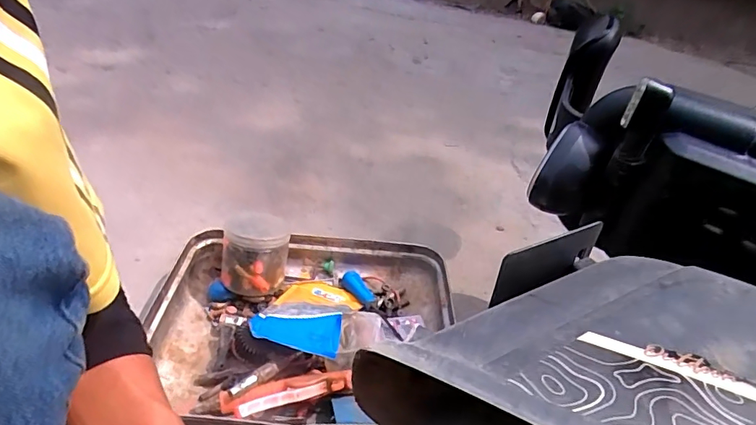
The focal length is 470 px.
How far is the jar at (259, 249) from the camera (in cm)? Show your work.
Endpoints: (253, 211), (253, 297)
Real size ≈ 11.5 cm
Size in pixels = 297 - 211 = 86 px
Distance = focal length · real size / size in pixels = 470 · 11.5 / 86 = 62.8 cm
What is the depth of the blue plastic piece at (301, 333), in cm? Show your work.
Endpoints: (250, 333), (341, 333)
Real size ≈ 10.1 cm
Size in pixels = 341 - 250 = 91 px
Distance = focal length · real size / size in pixels = 470 · 10.1 / 91 = 52.2 cm
